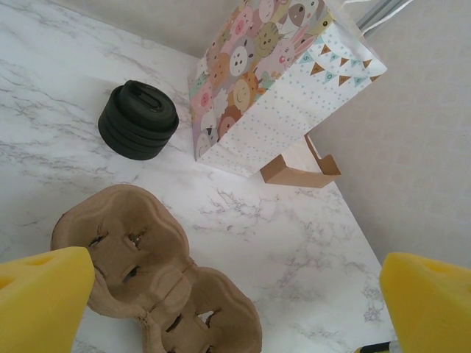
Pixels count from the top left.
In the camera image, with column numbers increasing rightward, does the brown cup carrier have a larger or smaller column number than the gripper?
smaller

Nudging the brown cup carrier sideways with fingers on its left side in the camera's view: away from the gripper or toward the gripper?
toward the gripper

